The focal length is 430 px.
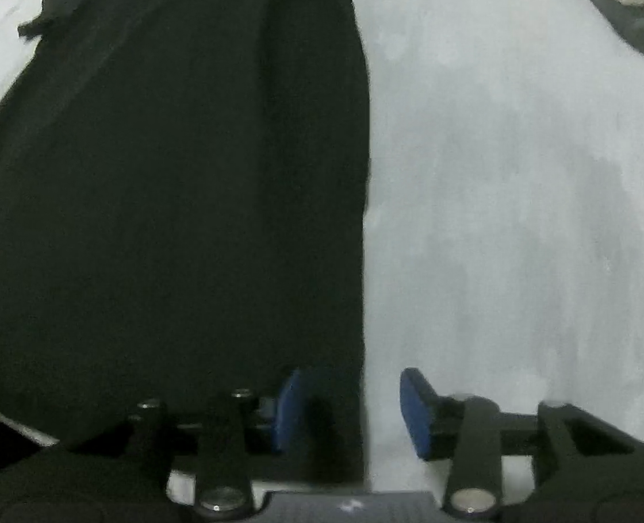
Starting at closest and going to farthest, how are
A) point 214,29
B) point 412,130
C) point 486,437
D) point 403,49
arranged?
point 486,437 → point 412,130 → point 403,49 → point 214,29

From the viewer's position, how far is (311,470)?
168 mm

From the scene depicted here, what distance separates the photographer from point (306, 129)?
25.3cm

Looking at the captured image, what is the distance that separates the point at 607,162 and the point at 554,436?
218mm

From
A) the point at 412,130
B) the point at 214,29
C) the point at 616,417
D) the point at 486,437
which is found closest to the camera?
the point at 486,437

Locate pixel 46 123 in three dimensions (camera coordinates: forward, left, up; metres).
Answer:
(0.317, 0.253, 0.126)

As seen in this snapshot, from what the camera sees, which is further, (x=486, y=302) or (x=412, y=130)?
(x=412, y=130)

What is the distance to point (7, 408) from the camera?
216 millimetres

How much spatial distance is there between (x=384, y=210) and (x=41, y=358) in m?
0.231

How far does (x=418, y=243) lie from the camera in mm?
215

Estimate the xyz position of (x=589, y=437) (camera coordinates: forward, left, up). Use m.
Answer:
(0.068, -0.053, -0.035)

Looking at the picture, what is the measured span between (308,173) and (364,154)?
0.034 m

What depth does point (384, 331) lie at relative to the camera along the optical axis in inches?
7.87

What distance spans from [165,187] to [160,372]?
0.115 meters

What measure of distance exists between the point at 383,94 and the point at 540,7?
0.184 m

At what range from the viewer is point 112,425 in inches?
3.03

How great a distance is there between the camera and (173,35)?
33.0 centimetres

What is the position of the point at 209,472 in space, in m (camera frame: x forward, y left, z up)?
(0.063, 0.019, -0.035)

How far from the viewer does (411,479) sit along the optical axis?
170 mm

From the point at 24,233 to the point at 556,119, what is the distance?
0.382m

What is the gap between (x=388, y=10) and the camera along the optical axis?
299 mm

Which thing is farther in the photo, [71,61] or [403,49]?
[71,61]

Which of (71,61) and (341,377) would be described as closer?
(341,377)
